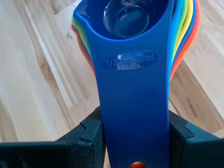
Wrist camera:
From the end effector fingertips to the measuring cups @ (133, 56) it is 4.9 centimetres.
